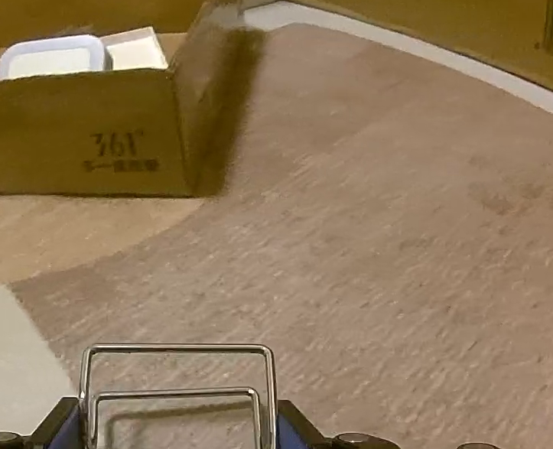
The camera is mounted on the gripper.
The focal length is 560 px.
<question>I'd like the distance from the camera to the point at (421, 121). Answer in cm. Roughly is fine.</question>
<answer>Approximately 31 centimetres.</answer>
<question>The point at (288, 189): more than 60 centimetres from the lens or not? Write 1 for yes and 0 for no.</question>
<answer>0</answer>
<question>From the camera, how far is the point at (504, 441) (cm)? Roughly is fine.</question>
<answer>Its depth is about 16 centimetres.</answer>
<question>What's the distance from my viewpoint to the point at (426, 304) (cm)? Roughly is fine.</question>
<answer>Maybe 21 centimetres.</answer>
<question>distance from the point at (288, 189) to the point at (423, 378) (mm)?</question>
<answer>They're about 116 millimetres apart.</answer>
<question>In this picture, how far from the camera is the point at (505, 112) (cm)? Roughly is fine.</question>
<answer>Its depth is about 32 centimetres.</answer>
